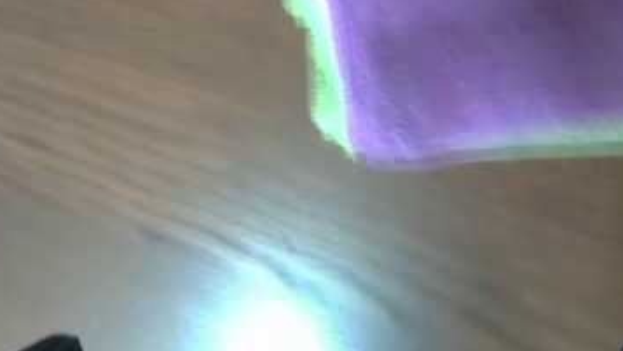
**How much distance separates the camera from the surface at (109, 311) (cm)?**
The depth is 30.9 cm.

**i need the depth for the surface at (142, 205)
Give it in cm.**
The camera is 29.9 cm from the surface at (142, 205).

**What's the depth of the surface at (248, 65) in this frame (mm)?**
282 mm, roughly.

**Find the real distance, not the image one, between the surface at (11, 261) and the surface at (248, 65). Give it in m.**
About 0.170 m apart.

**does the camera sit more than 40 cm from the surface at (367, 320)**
No.

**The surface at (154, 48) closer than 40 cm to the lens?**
Yes.

